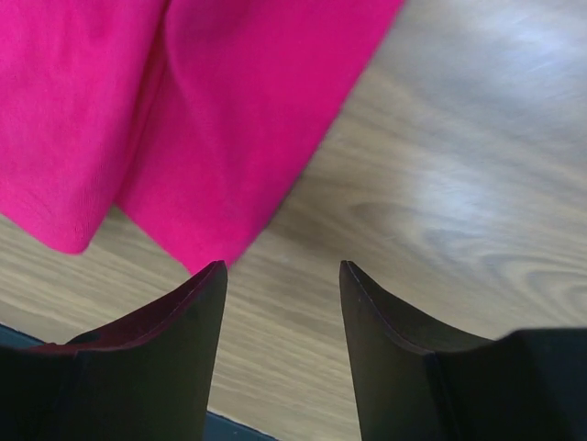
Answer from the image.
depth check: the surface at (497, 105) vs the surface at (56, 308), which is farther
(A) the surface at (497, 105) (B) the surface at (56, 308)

B

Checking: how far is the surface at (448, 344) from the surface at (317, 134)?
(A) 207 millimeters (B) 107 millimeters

B

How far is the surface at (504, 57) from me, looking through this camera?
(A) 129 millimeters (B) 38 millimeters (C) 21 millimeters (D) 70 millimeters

A

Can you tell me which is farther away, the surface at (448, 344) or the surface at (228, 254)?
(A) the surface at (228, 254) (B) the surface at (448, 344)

A

